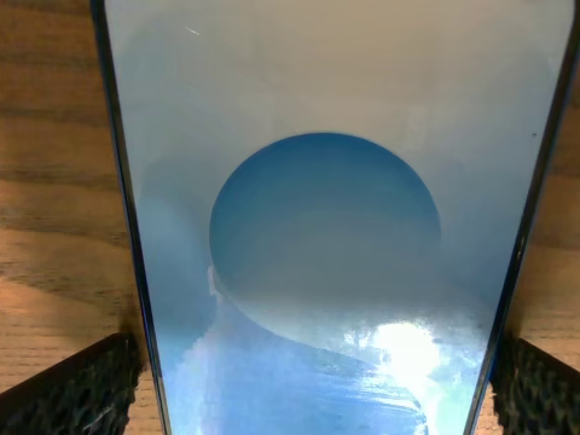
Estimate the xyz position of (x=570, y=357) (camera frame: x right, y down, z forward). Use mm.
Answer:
(69, 34, 91)

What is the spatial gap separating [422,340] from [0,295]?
3.78 inches

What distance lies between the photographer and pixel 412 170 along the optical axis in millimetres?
66

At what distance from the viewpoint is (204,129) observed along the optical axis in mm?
66

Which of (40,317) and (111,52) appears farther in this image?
(40,317)

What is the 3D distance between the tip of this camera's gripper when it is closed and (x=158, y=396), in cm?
3.8

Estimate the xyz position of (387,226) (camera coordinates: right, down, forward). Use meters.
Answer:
(0.018, 0.002, 0.070)

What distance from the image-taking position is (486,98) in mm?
60

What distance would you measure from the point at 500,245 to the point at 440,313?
0.059 feet

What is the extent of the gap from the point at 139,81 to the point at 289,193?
1.18 inches

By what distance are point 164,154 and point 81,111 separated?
0.022 meters

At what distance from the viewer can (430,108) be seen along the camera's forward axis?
0.062m

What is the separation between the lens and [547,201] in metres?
0.076

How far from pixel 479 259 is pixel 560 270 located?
2.6 cm

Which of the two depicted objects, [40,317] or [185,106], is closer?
[185,106]

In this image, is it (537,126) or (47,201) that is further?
(47,201)

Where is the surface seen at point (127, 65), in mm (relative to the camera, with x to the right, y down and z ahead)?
(-25, -24, 63)

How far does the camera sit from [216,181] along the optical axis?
7.0 cm

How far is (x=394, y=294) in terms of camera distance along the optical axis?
76 millimetres

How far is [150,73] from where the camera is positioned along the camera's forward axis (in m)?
0.063

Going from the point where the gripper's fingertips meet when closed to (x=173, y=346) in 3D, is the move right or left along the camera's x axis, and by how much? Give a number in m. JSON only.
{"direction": "left", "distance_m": 0.031}

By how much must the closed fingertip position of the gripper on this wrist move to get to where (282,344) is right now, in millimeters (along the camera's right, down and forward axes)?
(-8, -7, -12)

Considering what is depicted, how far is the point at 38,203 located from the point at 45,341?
0.037m

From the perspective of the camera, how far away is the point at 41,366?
4.06 inches
